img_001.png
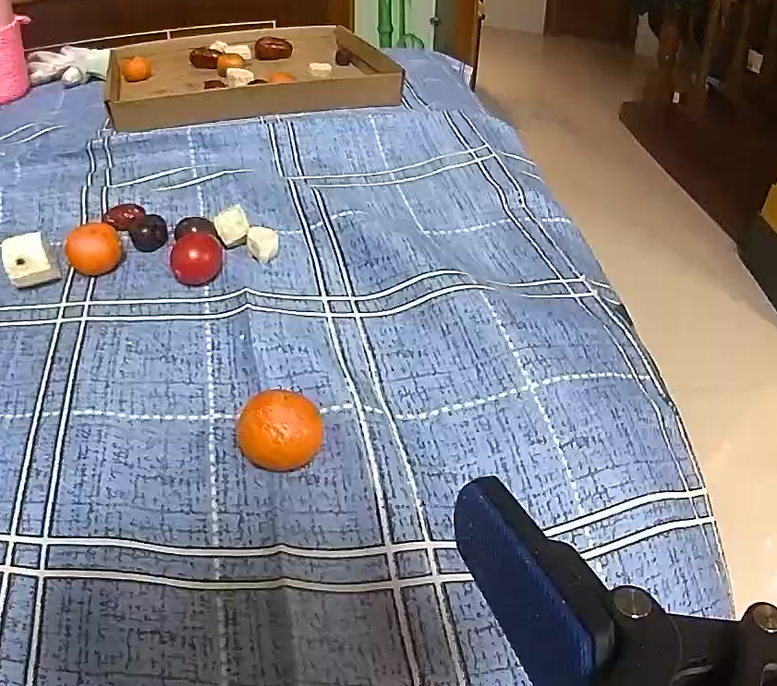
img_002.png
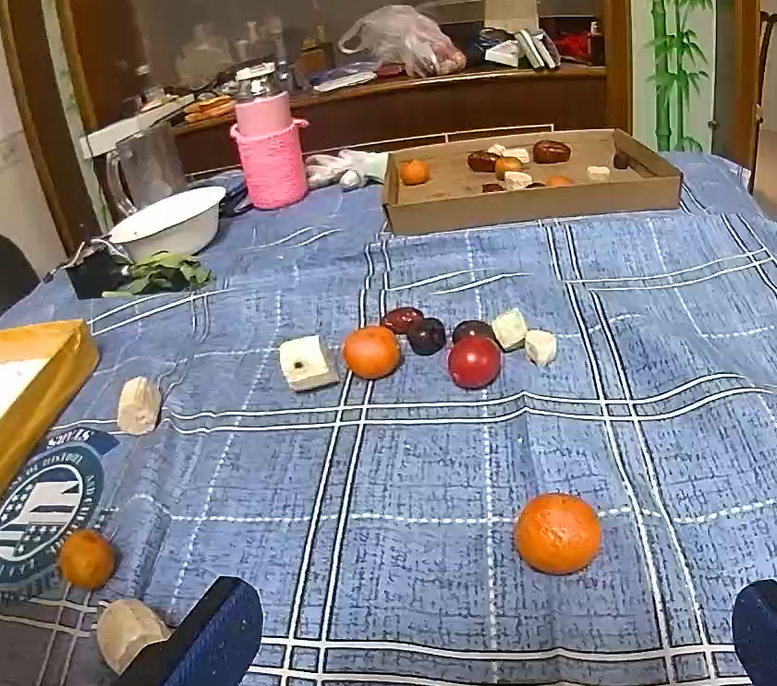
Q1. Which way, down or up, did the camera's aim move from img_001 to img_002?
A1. up

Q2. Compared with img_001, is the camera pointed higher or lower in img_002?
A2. higher

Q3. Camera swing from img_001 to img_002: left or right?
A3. left

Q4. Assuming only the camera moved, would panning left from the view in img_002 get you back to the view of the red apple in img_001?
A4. no

